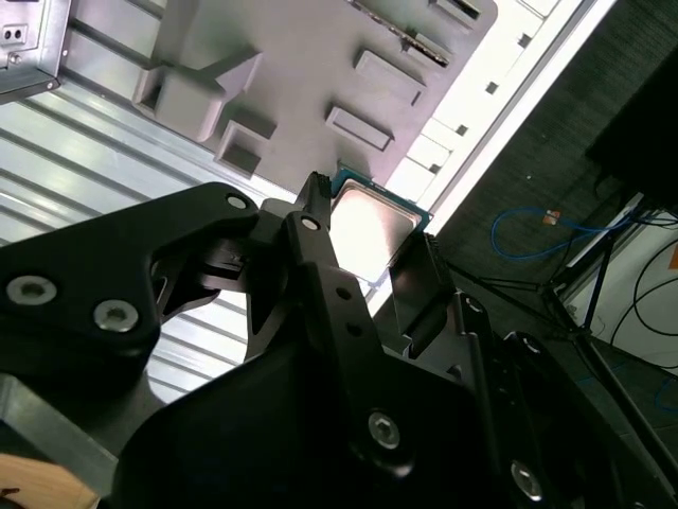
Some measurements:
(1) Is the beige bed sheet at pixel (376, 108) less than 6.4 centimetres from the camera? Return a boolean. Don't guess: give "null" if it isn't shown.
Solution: null
(2) Point to the cpu. Don't guess: give "null" if it isn't shown.
Solution: (373, 232)
(3) From this vantage point, how far off is point (282, 237)? A rough figure will do. Write numbers in words.
Solution: eleven centimetres
